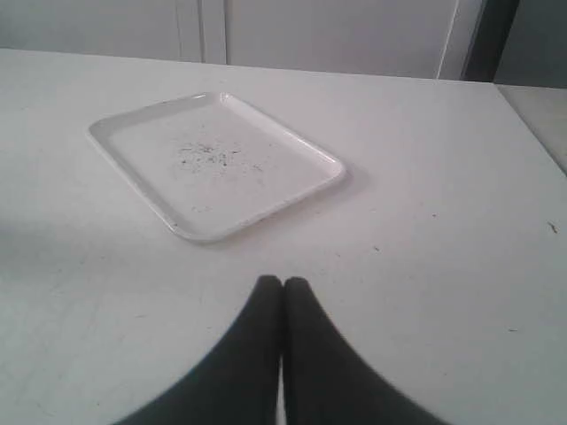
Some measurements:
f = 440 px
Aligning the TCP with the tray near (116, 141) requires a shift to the left.
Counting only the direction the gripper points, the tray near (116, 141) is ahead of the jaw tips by 38.5 centimeters.
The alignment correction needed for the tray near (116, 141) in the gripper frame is 18.2 centimeters left and 4.5 centimeters down.
